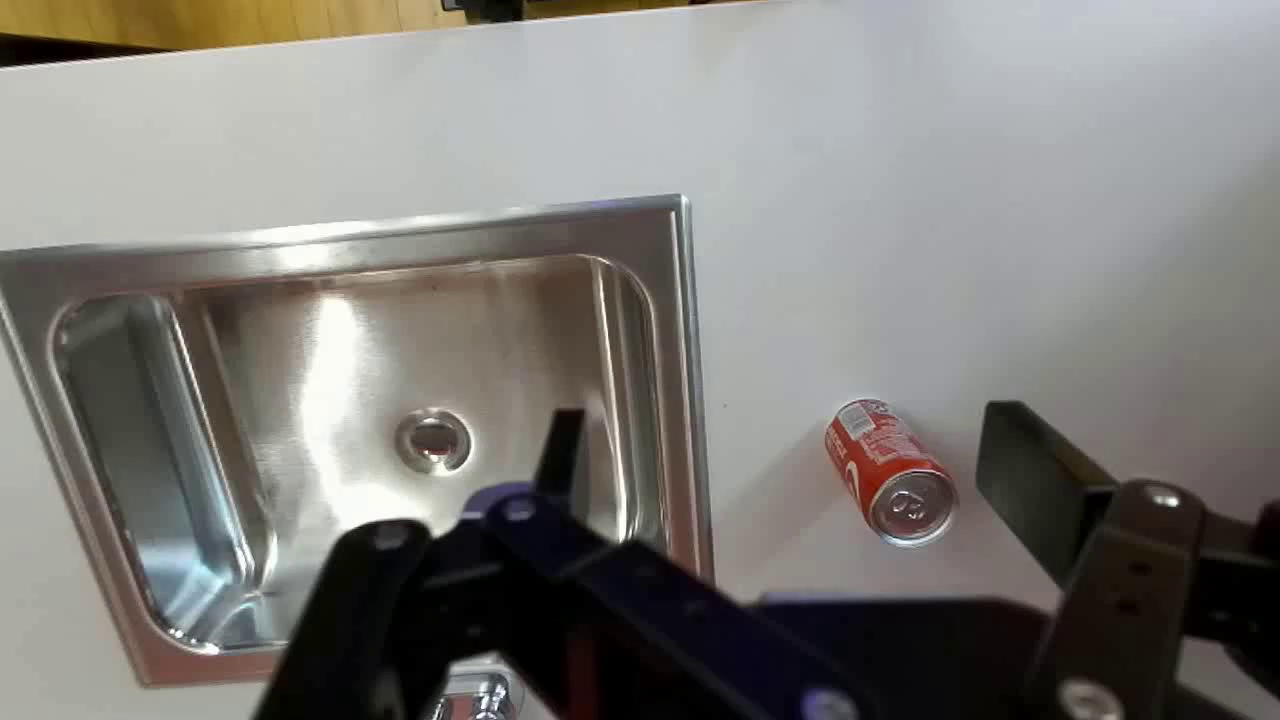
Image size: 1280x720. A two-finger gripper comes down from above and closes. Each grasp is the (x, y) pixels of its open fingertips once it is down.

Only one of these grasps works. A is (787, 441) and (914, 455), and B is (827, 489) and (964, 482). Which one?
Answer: B

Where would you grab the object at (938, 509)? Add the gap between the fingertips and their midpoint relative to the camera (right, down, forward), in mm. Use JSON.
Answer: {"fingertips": [[844, 511], [951, 450]], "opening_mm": 78, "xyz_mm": [162, 84, 472]}

